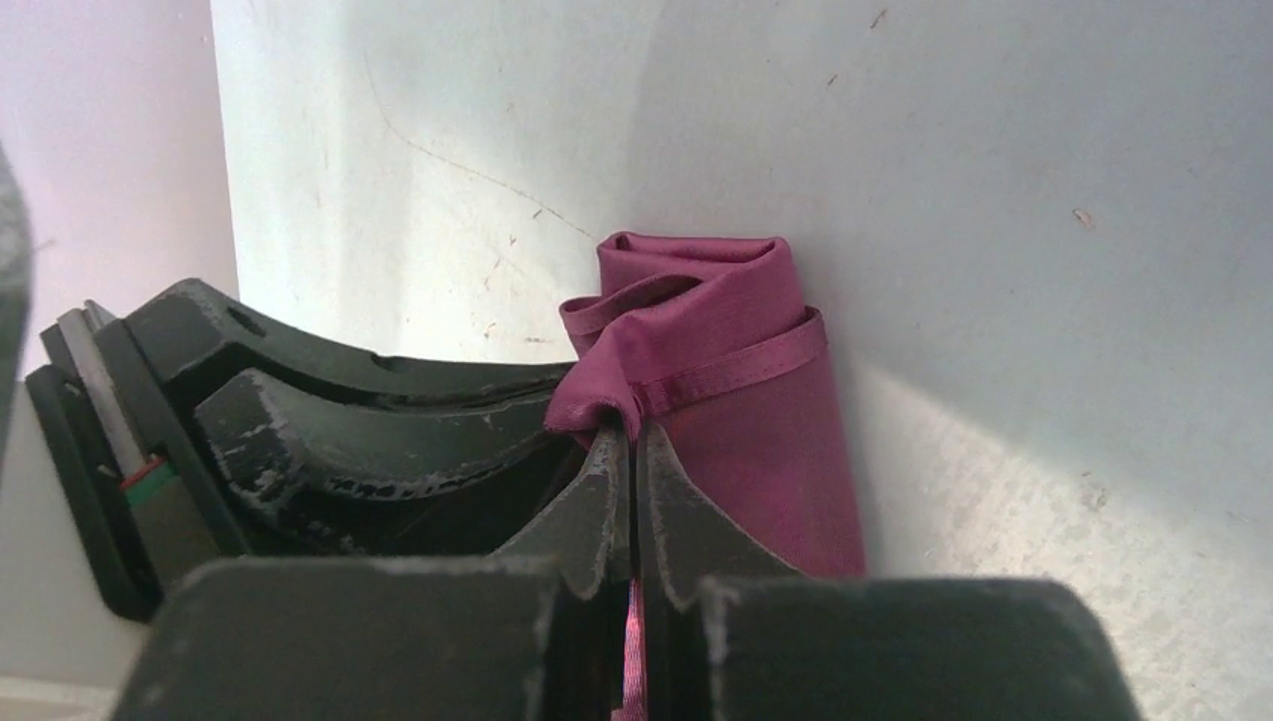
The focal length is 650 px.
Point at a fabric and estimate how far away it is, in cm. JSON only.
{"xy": [700, 334], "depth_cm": 14.5}
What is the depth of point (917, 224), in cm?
13.6
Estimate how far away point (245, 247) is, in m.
0.489
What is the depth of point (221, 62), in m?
0.438
